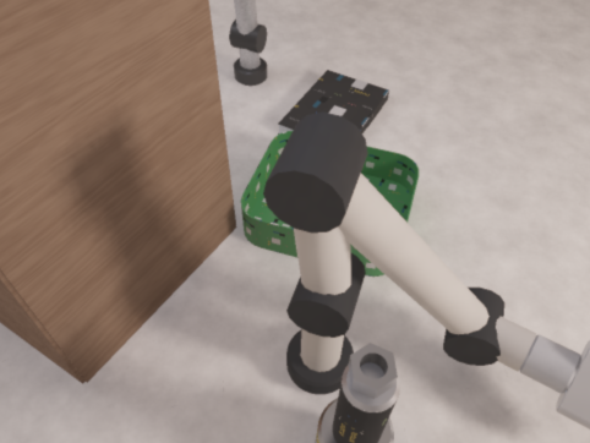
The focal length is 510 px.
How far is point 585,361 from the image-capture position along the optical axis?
1.885 ft

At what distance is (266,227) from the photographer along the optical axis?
801 mm

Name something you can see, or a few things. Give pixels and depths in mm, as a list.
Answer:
- can (362, 413): 441 mm
- nut (377, 359): 452 mm

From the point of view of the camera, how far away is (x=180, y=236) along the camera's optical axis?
0.737 m

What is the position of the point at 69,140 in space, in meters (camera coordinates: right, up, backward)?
(-0.215, 0.077, -0.496)

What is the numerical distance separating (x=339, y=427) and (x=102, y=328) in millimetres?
347

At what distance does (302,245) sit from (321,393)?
0.287 metres

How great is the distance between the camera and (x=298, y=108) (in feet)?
3.445

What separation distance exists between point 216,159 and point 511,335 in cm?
45.5

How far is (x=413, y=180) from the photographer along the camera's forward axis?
90.4 cm

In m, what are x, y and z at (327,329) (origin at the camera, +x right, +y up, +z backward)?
(0.036, -0.119, -0.556)

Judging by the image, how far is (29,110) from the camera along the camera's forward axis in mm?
448

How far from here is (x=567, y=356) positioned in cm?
58.9

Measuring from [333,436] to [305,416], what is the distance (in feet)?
0.419

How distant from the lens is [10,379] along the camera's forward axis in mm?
696

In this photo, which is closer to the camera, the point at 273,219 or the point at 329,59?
the point at 273,219

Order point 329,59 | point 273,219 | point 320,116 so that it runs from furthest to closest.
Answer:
point 329,59, point 273,219, point 320,116

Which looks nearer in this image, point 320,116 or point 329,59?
point 320,116
